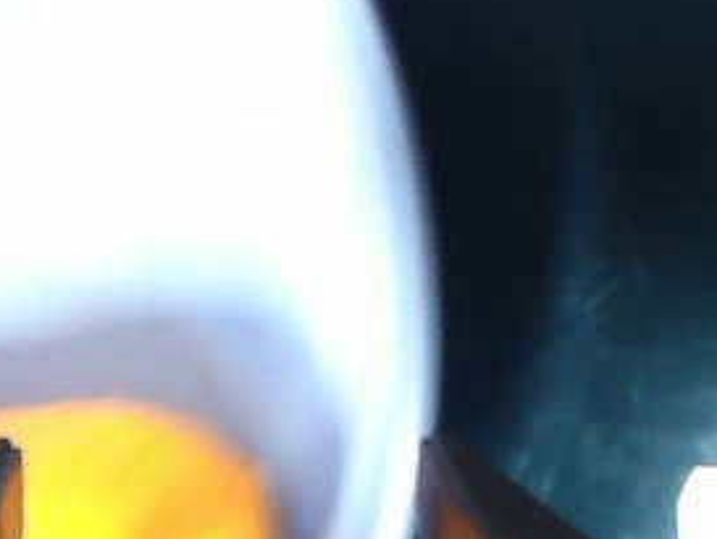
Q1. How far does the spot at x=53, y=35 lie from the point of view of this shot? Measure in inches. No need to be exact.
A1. 7 in

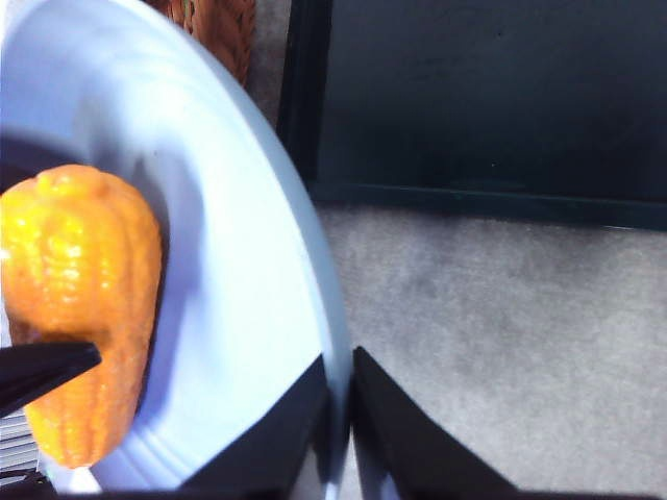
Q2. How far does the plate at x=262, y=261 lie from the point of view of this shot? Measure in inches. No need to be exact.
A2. 5 in

